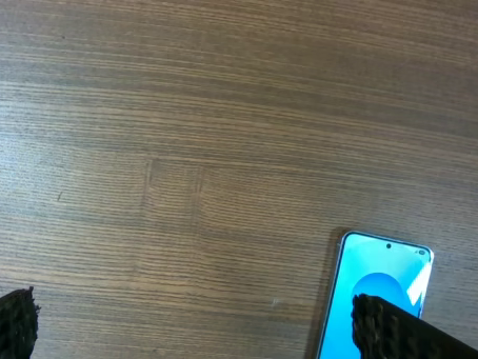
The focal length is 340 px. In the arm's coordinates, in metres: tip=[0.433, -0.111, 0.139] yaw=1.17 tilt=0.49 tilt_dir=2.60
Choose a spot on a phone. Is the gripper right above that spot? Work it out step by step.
Phone: at (341, 325)
Where the gripper would land: (184, 244)
Offset right in the image ≈ 0.115 m
Offset up in the image ≈ -0.058 m
Image right, in the arm's axes = (cos(yaw), sin(yaw)) = (cos(1.17), sin(1.17)) = (0.390, 0.921)
Image up, in the arm's axes = (-sin(yaw), cos(yaw)) = (-0.921, 0.390)
Move = offset right × image right + offset up × image up = 0.115 × (0.390, 0.921) + (-0.058) × (-0.921, 0.390) = (0.098, 0.083) m
New position = tip + move = (0.433, -0.111) + (0.098, 0.083) = (0.531, -0.028) m
Distance to move = √(0.098² + 0.083²) = 0.128 m
Lined up (within 0.02 m)? 0.128 ≥ 0.02, so no
